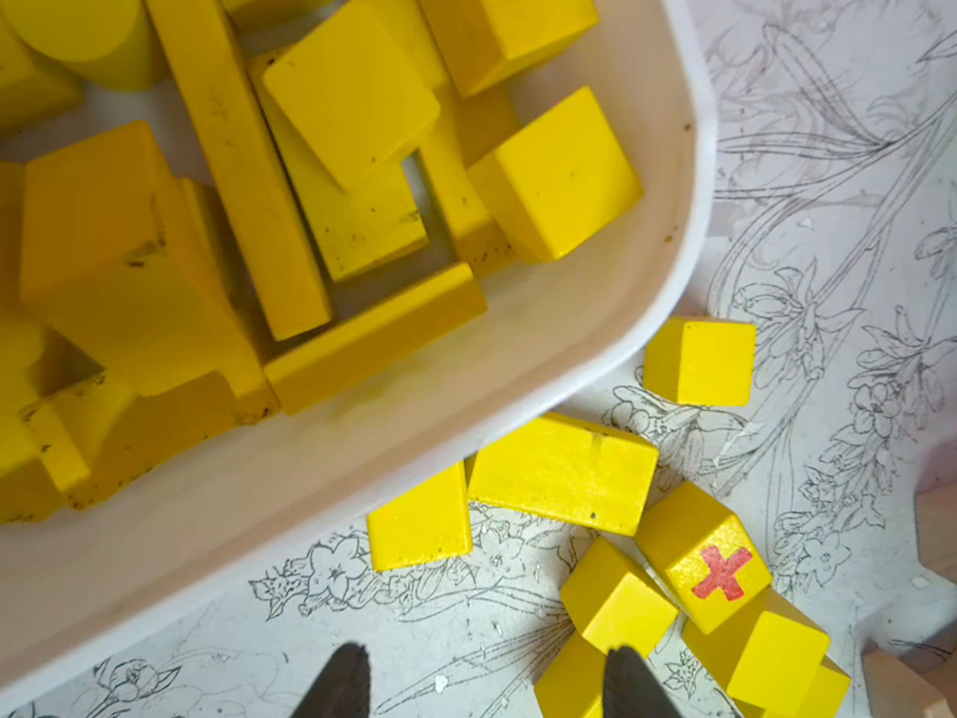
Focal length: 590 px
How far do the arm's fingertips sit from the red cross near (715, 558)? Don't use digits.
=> Twelve centimetres.
